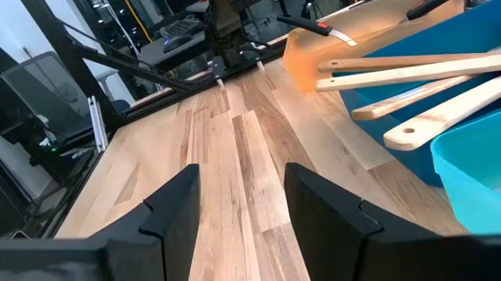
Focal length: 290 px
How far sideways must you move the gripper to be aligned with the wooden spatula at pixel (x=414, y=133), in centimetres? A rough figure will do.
13 centimetres right
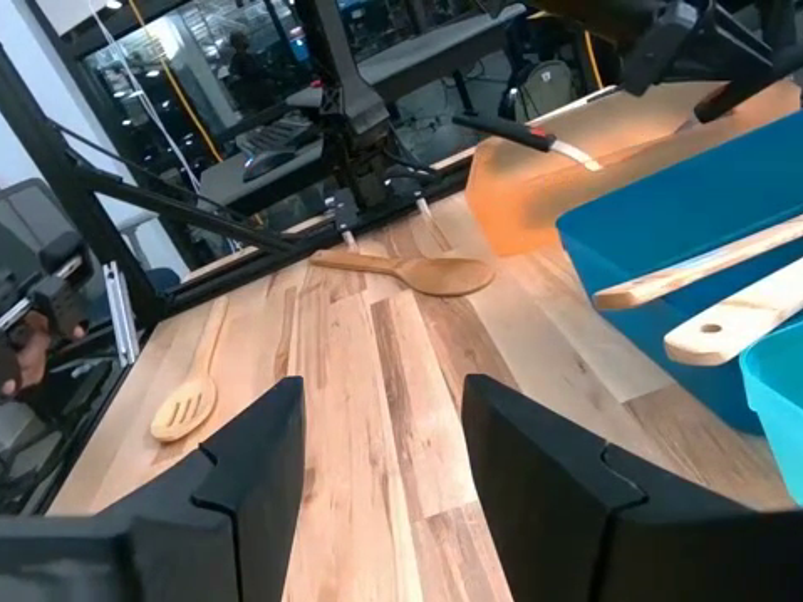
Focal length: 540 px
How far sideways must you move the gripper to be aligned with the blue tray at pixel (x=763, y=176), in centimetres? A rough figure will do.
28 centimetres right
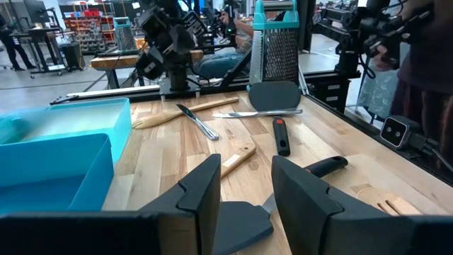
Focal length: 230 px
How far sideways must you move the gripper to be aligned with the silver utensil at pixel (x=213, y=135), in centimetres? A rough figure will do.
4 centimetres left
